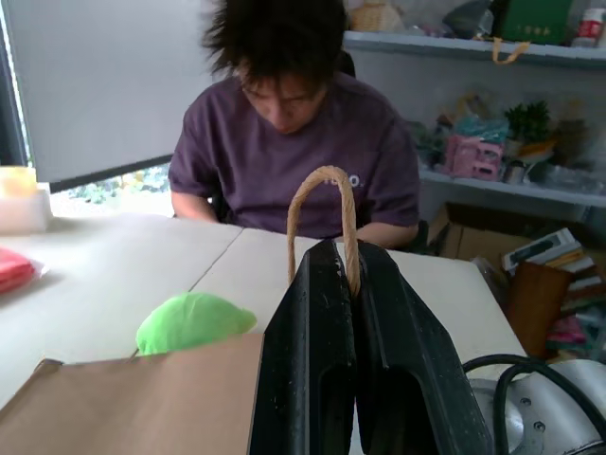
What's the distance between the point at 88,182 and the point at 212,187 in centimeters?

The vector from the point at 88,182 to the point at 212,187 has a length of 39.3 centimeters.

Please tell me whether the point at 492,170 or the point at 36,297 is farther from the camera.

Of the point at 492,170 and the point at 36,297, the one sitting further away is the point at 492,170.

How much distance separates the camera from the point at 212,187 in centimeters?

From where the picture was taken, the point at 212,187 is about 85.0 centimeters away.

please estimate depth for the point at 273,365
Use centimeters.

The distance from the camera to the point at 273,365 is 6.1 centimeters.

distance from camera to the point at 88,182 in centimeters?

Measured from the camera, the point at 88,182 is 98.9 centimeters away.

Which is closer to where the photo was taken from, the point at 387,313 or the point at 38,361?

Depth-wise, of the point at 387,313 and the point at 38,361, the nearer is the point at 387,313.

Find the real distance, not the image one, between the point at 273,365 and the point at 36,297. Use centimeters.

The actual distance between the point at 273,365 and the point at 36,297 is close to 46.0 centimeters.

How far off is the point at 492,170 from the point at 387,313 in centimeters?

As the crow flies, the point at 387,313 to the point at 492,170 is 155.4 centimeters.

